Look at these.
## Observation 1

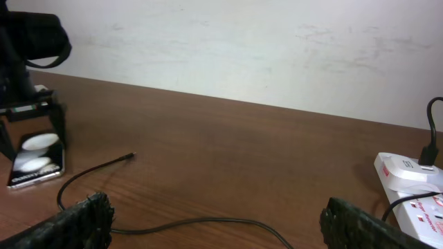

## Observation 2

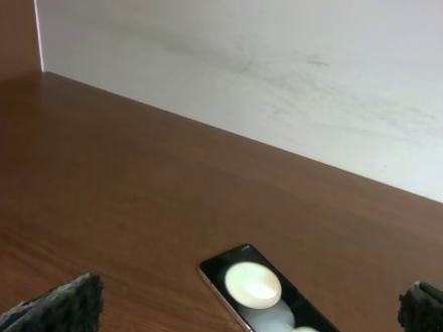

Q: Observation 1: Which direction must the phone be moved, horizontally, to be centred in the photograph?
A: Right
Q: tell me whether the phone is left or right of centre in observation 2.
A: Right
